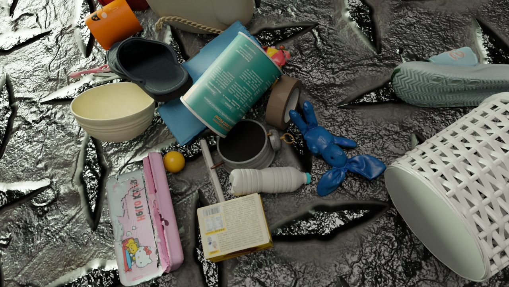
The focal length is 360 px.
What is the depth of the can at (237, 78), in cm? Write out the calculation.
Endpoints: (263, 50), (200, 121)
Actual size ≈ 15.8 cm
Size in the image = √((263 − 200)² + (121 − 50)²) = 95 px
Distance from the camera = focal length × actual size ÷ size in the image = 360 × 15.8 ÷ 95 = 59.9 cm
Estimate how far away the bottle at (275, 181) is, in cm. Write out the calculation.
Endpoints: (230, 183), (310, 177)
Actual size ≈ 13.5 cm
Size in the image = √((310 − 230)² + (183 − 177)²) = 80 px
Distance from the camera = focal length × actual size ÷ size in the image = 360 × 13.5 ÷ 80 = 60.8 cm
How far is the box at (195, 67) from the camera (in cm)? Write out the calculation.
Endpoints: (241, 23), (170, 132)
Actual size ≈ 24.7 cm
Size in the image = √((241 − 170)² + (132 − 23)²) = 130 px
Distance from the camera = focal length × actual size ÷ size in the image = 360 × 24.7 ÷ 130 = 68.4 cm
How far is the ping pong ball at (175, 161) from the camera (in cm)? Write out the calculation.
Endpoints: (174, 150), (174, 173)
Actual size ≈ 4.1 cm
Size in the image = 173 − 150 = 23 px
Distance from the camera = focal length × actual size ÷ size in the image = 360 × 4.1 ÷ 23 = 64.2 cm
